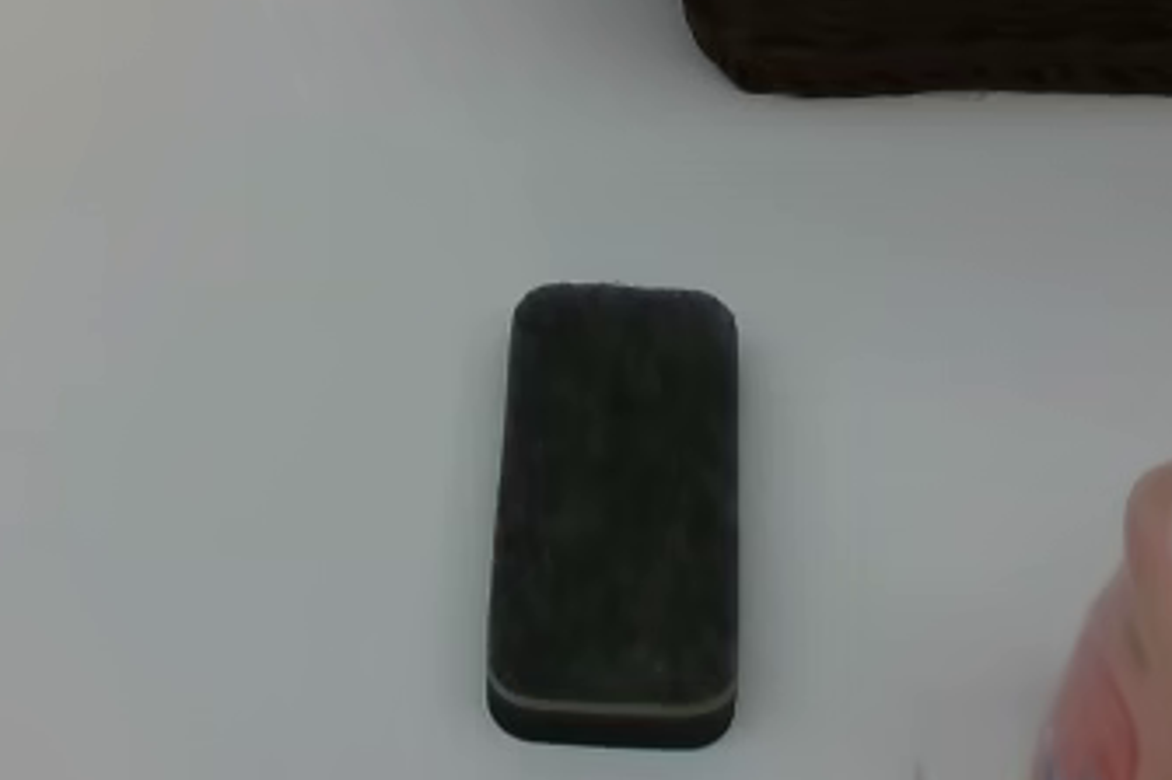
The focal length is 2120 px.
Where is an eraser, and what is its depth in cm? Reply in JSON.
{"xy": [617, 515], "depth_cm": 37.8}
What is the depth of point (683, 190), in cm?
44.1
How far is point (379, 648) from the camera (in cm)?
37.8
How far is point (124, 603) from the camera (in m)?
0.386
